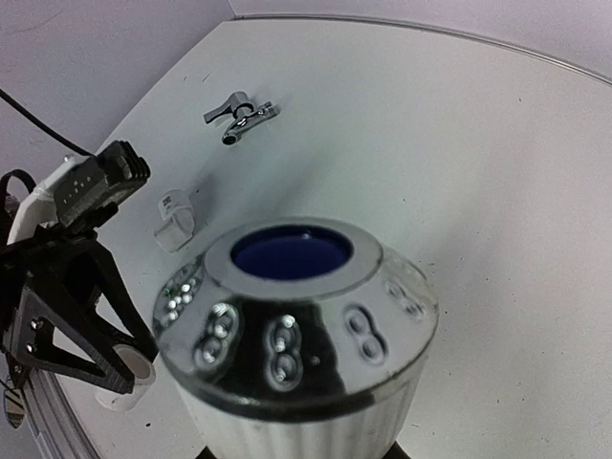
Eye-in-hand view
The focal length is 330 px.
### How far does the surface at x=102, y=146 sit from the surface at x=48, y=395 in millimetres?
462 mm

### In this photo, does the surface at x=464, y=361 lie less than 90 mm from the point the shot was taken from?
No

### Which is nearest the camera out of the surface at x=410, y=125 and the surface at x=202, y=175?
The surface at x=410, y=125

### So how far away from us is the surface at x=102, y=146 in this picture in millimetres?
561 mm

### At what distance from the camera does the surface at x=48, y=395 appear in millimetres?
322 mm

### I want to know how far the surface at x=424, y=146 is from the camera. Measure in millimetres.
311 mm

### From this vantage point, how far off is the surface at x=122, y=24 in millimetres?
499 mm

